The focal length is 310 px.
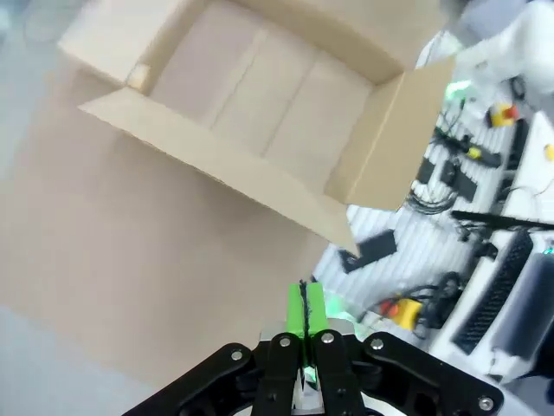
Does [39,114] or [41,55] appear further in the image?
[41,55]

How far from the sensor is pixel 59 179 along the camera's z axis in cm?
44.0

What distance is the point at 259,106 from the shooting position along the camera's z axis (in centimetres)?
50.5

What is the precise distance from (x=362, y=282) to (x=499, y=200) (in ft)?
1.790

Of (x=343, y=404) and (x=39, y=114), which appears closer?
(x=343, y=404)

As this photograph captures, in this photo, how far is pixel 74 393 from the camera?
0.478 meters

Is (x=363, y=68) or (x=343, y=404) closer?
(x=343, y=404)

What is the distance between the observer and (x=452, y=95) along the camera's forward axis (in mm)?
722

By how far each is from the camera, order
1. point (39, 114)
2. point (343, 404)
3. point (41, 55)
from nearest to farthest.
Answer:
point (343, 404)
point (39, 114)
point (41, 55)

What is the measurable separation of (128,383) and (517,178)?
115.4cm

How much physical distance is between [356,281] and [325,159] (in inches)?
13.61

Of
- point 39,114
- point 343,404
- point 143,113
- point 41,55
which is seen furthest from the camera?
point 41,55

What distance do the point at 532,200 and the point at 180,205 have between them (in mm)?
1043

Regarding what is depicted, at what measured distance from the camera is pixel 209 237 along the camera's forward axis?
0.506 m

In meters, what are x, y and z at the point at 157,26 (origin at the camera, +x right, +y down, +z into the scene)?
(-0.164, -0.256, 0.361)

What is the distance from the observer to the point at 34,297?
0.443 m

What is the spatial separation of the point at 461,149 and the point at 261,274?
0.631 metres

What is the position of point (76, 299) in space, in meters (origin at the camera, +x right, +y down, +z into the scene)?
(-0.351, 0.155, 0.463)

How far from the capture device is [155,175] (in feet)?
1.566

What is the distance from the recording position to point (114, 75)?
350 mm

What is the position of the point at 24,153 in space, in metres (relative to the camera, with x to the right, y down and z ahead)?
(-0.441, -0.102, 0.419)

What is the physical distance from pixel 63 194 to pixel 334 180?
46.1cm

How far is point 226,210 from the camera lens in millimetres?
508
